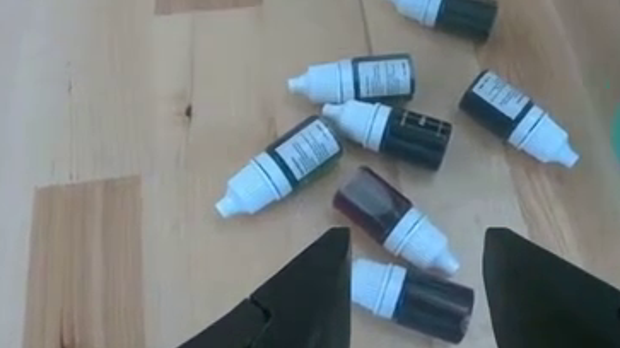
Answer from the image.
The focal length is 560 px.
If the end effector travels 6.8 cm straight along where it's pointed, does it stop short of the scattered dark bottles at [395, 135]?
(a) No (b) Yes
b
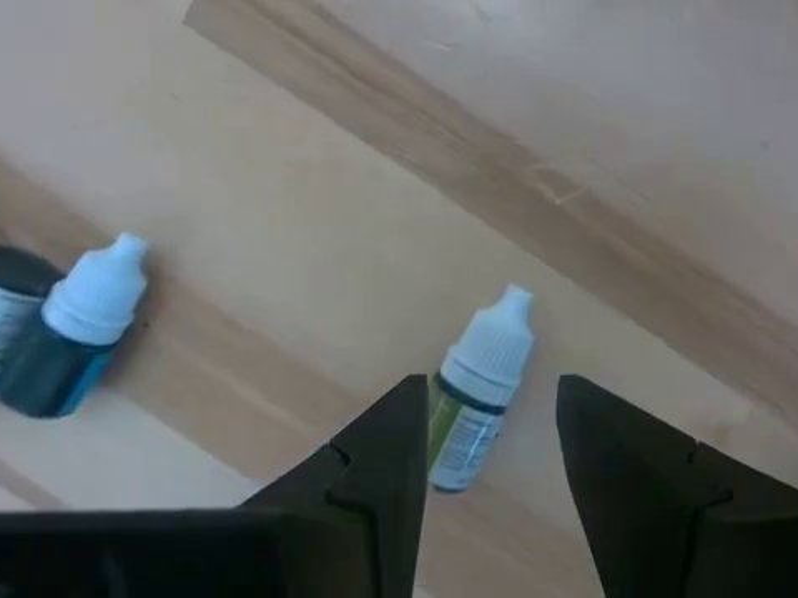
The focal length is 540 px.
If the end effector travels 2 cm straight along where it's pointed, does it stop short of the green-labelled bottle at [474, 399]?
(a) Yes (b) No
b
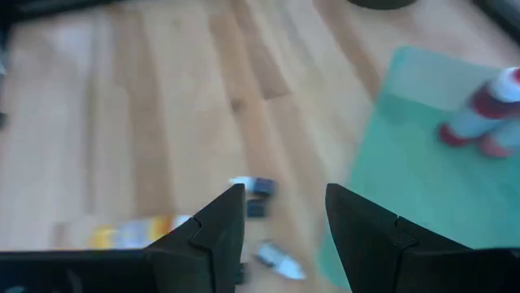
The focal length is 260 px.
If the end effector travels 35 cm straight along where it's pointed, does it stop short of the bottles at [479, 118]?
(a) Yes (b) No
b
